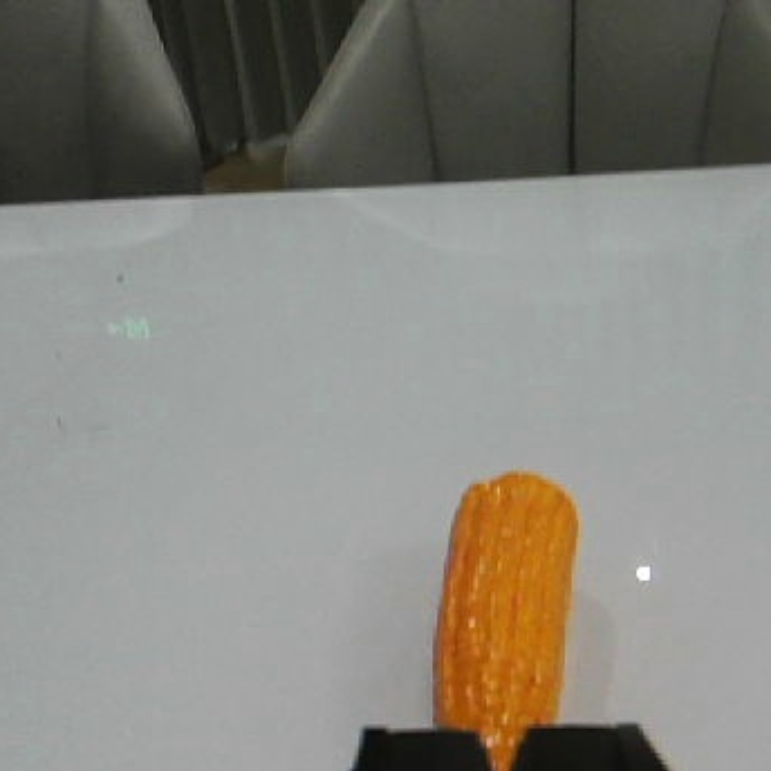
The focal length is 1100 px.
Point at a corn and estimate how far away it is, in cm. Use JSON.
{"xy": [516, 525], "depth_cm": 37.6}
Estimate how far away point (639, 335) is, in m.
0.597
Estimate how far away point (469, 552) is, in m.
0.369
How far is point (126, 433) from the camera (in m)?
0.538
